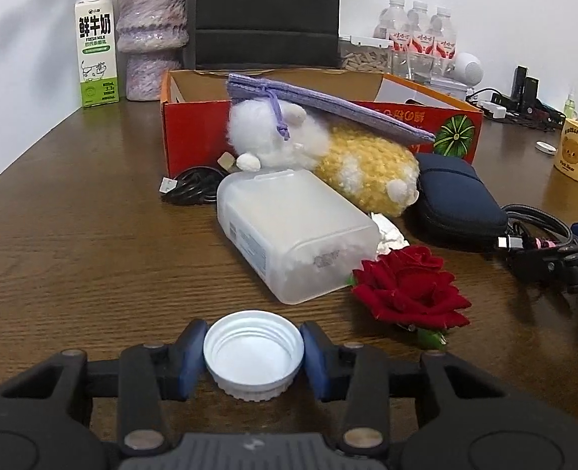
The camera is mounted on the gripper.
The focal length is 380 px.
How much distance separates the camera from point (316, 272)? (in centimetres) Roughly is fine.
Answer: 19
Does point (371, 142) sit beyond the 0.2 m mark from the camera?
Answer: Yes
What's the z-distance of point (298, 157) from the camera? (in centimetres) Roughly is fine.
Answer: 24
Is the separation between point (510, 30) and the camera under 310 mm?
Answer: No
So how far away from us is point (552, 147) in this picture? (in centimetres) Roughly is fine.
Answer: 60
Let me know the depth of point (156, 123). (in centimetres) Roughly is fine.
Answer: 49
